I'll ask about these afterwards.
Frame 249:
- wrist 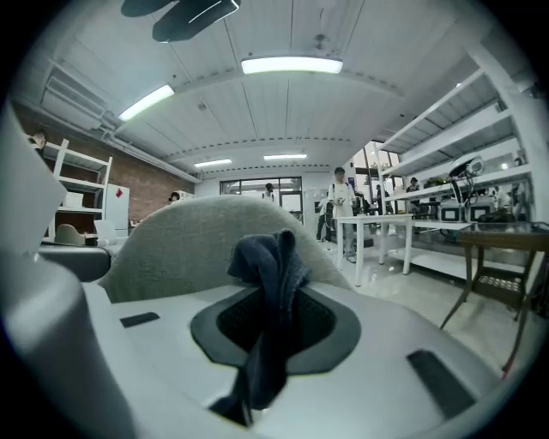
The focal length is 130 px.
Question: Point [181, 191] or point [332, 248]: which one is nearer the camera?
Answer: point [332, 248]

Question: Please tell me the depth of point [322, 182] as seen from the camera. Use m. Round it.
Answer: about 4.8 m

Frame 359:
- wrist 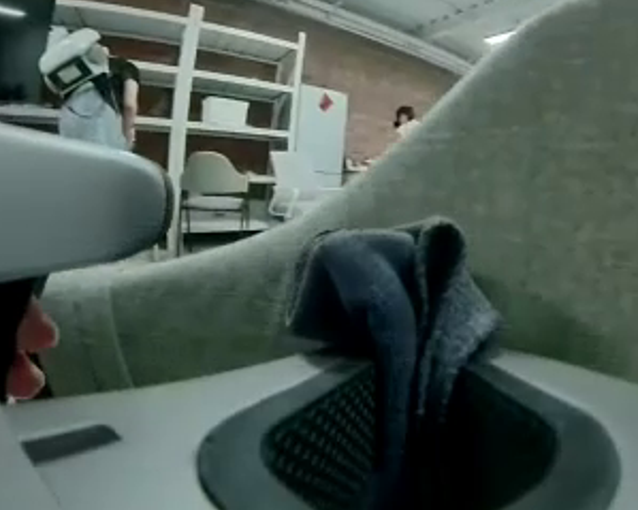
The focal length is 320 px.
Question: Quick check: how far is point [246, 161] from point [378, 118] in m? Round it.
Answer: about 1.9 m

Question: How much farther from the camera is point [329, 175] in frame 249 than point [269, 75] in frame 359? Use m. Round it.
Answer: 1.5 m

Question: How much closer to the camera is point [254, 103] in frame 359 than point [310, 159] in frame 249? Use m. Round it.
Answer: 1.1 m

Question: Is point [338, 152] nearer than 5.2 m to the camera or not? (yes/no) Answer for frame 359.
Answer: yes

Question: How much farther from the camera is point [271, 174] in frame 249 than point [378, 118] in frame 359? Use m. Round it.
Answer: 0.8 m

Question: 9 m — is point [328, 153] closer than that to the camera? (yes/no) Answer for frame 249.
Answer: yes

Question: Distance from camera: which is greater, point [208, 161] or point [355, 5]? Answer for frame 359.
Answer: point [355, 5]

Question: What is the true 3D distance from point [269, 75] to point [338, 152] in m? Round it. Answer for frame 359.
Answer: about 1.2 m

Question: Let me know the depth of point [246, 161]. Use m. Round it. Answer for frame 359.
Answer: about 3.3 m

